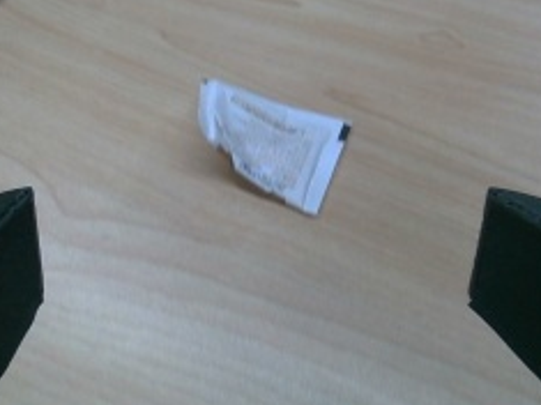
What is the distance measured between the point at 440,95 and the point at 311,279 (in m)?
0.111

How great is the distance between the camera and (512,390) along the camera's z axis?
0.564ft

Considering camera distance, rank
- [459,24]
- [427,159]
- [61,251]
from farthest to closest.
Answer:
1. [459,24]
2. [427,159]
3. [61,251]

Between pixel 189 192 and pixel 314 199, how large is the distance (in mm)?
50

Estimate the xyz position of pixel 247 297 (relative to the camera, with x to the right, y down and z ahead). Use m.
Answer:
(-0.009, 0.034, 0.181)

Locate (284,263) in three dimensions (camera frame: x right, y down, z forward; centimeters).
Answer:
(0.5, 2.2, 18.8)

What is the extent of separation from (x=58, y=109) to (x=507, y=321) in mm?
200

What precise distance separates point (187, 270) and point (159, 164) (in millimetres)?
50

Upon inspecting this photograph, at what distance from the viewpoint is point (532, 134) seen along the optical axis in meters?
0.226

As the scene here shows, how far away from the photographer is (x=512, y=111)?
23.3cm

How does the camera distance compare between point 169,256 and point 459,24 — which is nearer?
point 169,256

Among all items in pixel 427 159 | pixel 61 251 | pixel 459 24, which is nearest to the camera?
pixel 61 251

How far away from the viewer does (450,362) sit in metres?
0.175

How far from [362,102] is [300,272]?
0.293 feet

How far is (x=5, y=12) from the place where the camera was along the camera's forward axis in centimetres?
25.4

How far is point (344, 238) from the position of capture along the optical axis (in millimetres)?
195

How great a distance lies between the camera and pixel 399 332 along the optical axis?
178 millimetres

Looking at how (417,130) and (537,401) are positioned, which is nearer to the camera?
(537,401)

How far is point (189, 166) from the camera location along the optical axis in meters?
0.208

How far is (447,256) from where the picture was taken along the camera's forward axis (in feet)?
0.637

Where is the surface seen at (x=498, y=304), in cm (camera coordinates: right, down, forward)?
(3.9, 1.8, 9.3)

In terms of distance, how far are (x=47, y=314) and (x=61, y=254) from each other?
2.3cm

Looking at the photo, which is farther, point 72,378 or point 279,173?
point 279,173
